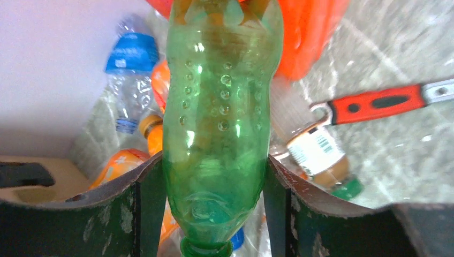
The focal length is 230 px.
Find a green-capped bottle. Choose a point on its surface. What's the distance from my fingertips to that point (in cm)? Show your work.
Where the fingertips would meet: pixel (216, 157), depth ~ 14.9 cm
Green-capped bottle: pixel (224, 38), depth ~ 10.3 cm
Ahead = object depth - fingertip depth = 10.3 - 14.9 = -4.6 cm
Right of the fingertips ~ 0.5 cm
Down from the fingertips ~ -5.8 cm
Total distance = sqrt(ahead**2 + right**2 + down**2) = sqrt((-4.6)**2 + 0.5**2 + (-5.8)**2) = 7.4 cm
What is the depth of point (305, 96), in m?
0.328
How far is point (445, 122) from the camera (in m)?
0.274
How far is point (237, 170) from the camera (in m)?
0.114
